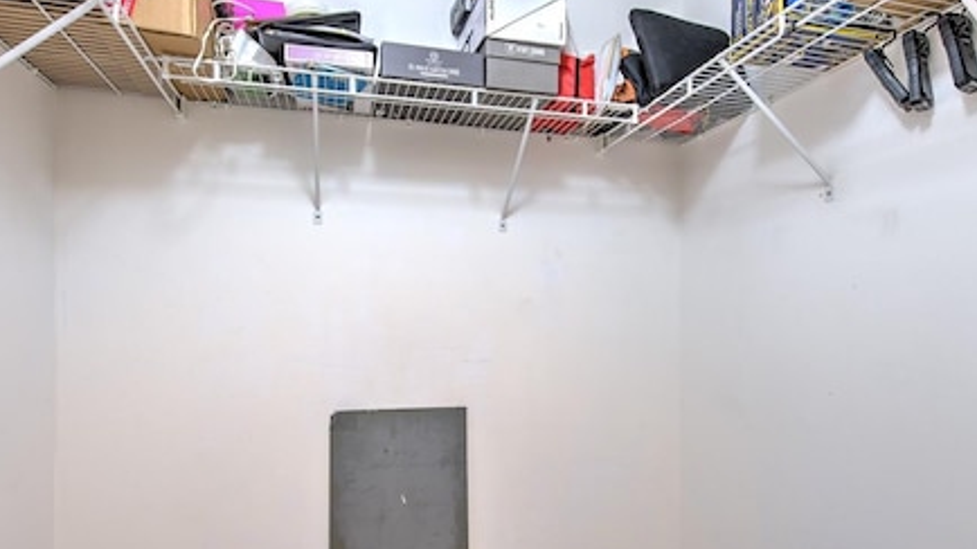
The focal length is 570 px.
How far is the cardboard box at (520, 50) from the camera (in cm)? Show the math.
Edges: (481, 47), (560, 56)
True size ≈ 21.2 cm
Size in the image = √((560 − 481)² + (56 − 47)²) = 80 px
Depth = focal length × true size ÷ size in the image = 570 × 21.2 ÷ 80 = 151.1 cm
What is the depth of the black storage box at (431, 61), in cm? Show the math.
Edges: (378, 59), (484, 71)
True size ≈ 27.8 cm
Size in the image = √((484 − 378)² + (71 − 59)²) = 107 px
Depth = focal length × true size ÷ size in the image = 570 × 27.8 ÷ 107 = 148.1 cm
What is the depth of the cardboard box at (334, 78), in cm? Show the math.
Edges: (284, 68), (375, 68)
True size ≈ 23.0 cm
Size in the image = 375 − 284 = 91 px
Depth = focal length × true size ÷ size in the image = 570 × 23.0 ÷ 91 = 144.1 cm
